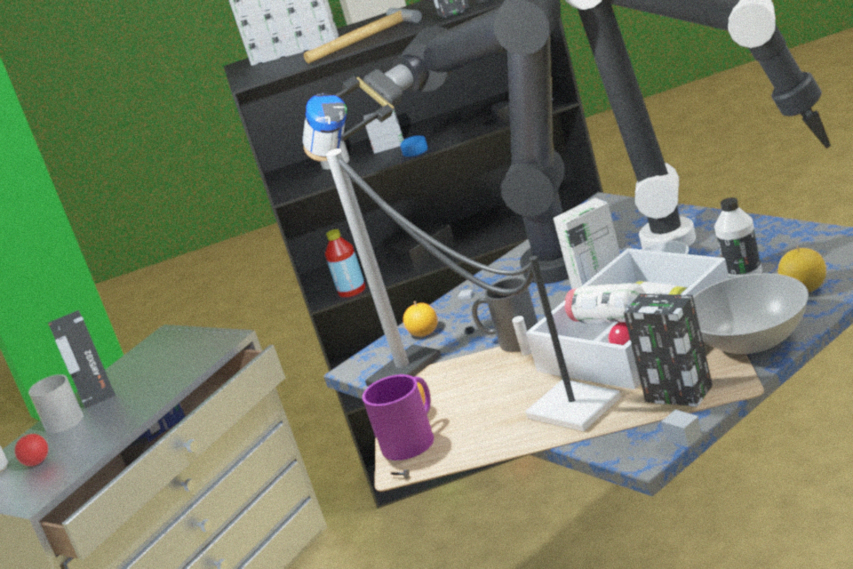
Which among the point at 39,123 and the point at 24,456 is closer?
the point at 24,456

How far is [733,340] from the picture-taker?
2.210 m

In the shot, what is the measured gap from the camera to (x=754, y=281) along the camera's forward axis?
2358mm

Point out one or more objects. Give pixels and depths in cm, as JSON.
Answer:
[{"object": "box", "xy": [586, 240], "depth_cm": 252.8}, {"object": "mug", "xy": [506, 314], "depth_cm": 245.4}]

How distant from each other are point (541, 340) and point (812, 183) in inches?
98.27

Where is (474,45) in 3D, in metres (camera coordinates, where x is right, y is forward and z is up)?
(0.089, 2.640, 0.437)

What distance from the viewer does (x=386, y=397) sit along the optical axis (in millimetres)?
2316

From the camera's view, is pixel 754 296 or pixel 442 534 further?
pixel 442 534

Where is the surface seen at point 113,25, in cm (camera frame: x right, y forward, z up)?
(-113.3, 521.0, 93.7)

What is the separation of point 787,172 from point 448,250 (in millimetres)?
2708

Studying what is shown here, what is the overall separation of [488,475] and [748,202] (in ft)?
4.989

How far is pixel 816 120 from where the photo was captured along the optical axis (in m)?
2.491

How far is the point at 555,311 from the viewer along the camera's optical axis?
241.5 centimetres

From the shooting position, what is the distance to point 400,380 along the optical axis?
2.304 metres

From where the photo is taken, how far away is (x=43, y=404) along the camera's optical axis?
312.7 centimetres

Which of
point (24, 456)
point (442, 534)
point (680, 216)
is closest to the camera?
point (680, 216)

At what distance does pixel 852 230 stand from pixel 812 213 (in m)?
1.899

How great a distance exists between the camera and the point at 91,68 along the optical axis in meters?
5.252
